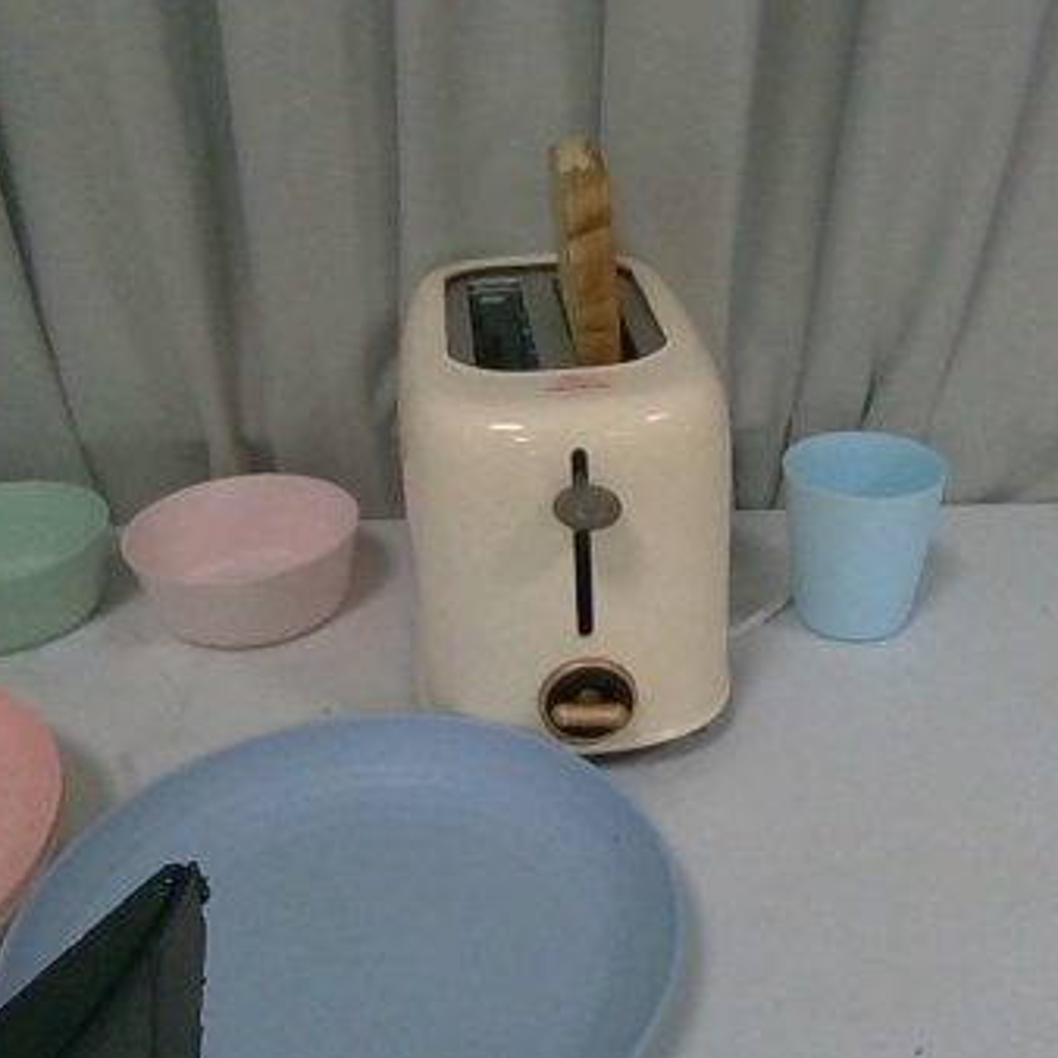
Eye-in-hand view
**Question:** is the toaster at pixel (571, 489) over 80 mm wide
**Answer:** yes

